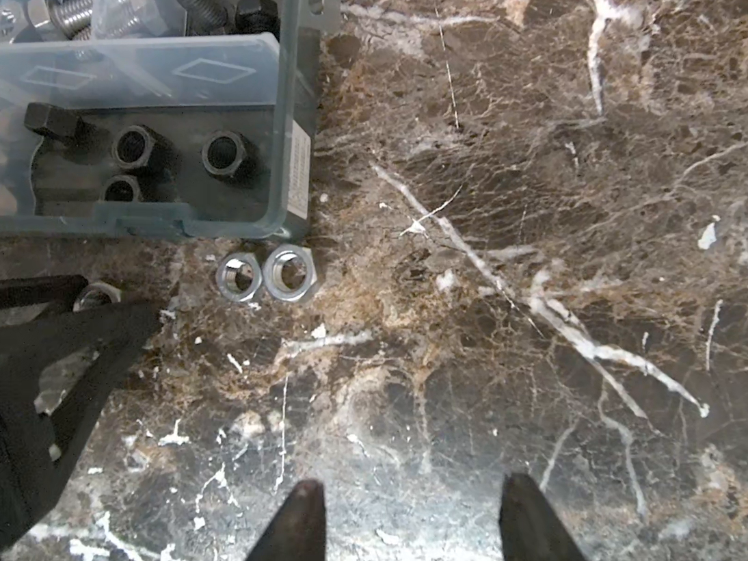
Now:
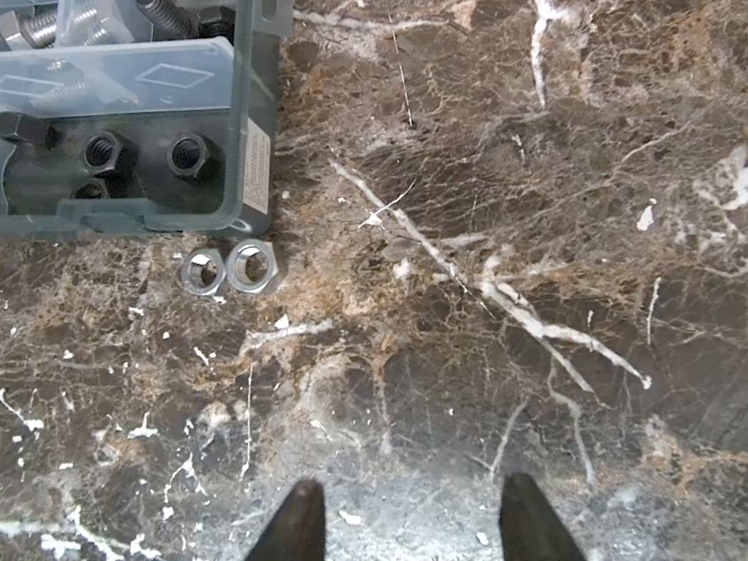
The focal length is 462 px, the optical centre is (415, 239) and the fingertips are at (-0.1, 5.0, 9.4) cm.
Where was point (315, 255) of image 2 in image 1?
[354, 262]
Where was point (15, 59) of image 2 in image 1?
[47, 49]
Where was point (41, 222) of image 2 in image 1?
[74, 224]
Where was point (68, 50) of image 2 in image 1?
[103, 42]
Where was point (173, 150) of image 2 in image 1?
[208, 148]
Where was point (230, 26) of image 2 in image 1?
[272, 19]
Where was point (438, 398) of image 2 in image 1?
[482, 417]
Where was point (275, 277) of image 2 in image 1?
[314, 285]
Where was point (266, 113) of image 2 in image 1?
[305, 111]
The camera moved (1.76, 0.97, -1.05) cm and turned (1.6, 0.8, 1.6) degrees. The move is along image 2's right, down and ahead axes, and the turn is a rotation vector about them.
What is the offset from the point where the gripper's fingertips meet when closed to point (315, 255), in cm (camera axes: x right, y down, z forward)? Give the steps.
In image 1: (354, 262)
Lens distortion: small
With the camera's turn undone = (354, 262) rotated by (-1.6, -0.8, -1.6) degrees = (348, 277)
Shift in x = 348 - 315 = 33 px
Pixels from centre = 348 - 415 = -67 px
Depth = (focal length * move right - pixels from centre * move ahead) / shift = (462 * 1.76 - (-67) * (-1.05)) / 33 = (813.12 - 70.35) / 33 = 742.77 / 33 = 22.5 cm
Right of the camera = (x - centre x) * depth / focal length = (315 - 415) * 22.5 / 462 = -4.9 cm
Down from the camera = (y - centre y) * depth / focal length = (255 - 239) * 22.5 / 462 = 0.8 cm
Offset = (right, down, depth) - fingertips = (-4.9, 0.8, 22.5) - (-0.1, 5.0, 9.4) = (-4.8, -4.2, 13.1) cm
If I closed now, would that point be between the fingertips? no
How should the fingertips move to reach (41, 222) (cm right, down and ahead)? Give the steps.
In image 1: (74, 224)
Lens distortion: small
With the camera's turn undone = (74, 224) rotated by (-1.6, -0.8, -1.6) degrees = (64, 247)
Shift in y = 247 - 222 = 25 px
Pixels from centre = 247 - 239 = 8 px
Depth = (focal length * move down - pixels from centre * move ahead) / shift = (462 * 0.97 - 8 * (-1.05)) / 25 = (448.14 - (-8.4)) / 25 = 456.54 / 25 = 18.3 cm
Right of the camera = (x - centre x) * depth / focal length = (41 - 415) * 18.3 / 462 = -14.8 cm
Down from the camera = (y - centre y) * depth / focal length = (222 - 239) * 18.3 / 462 = -0.7 cm
Offset = (right, down, depth) - fingertips = (-14.8, -0.7, 18.3) - (-0.1, 5.0, 9.4) = (-14.7, -5.7, 8.9) cm
If I closed now, would that point be between the fingertips? no
